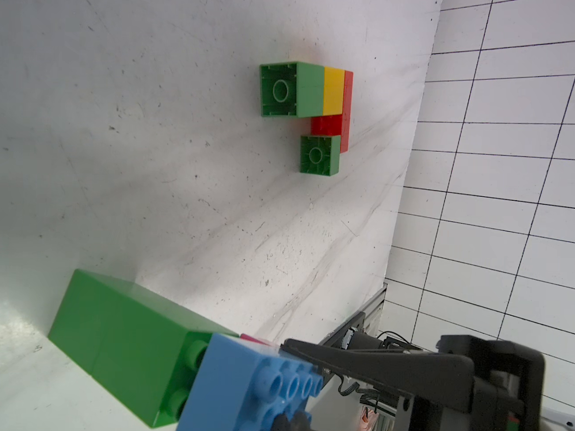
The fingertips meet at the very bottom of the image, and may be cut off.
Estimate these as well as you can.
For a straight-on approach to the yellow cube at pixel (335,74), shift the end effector 4.6 centimetres right and 10.2 centimetres up.
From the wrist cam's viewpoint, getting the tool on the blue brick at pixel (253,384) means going up.
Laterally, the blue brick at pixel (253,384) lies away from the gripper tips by 0.8 centimetres left.
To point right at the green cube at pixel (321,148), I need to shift 3.9 centimetres right and 4.8 centimetres up.
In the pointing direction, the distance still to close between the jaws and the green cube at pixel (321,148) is 21.8 centimetres.
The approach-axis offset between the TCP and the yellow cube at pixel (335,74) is 21.2 centimetres.
